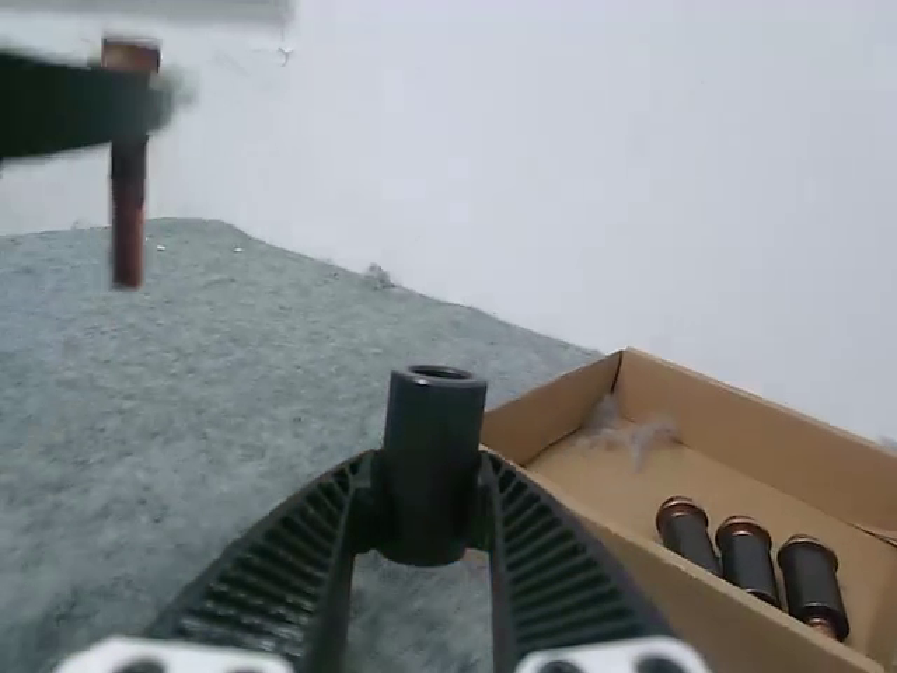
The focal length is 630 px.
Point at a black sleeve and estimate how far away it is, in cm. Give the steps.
Pixel: (432, 454)
Edges: (381, 460), (476, 471)
Apparent size = sqrt((476 - 381)^2 + (471 - 460)^2) = 96 px
Actual size: about 1.8 cm
Distance = focal length * actual size / apparent size = 630 * 1.8 / 96 = 11.8 cm
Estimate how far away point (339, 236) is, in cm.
65.2
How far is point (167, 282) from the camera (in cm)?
50.9
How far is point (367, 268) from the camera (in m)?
0.639
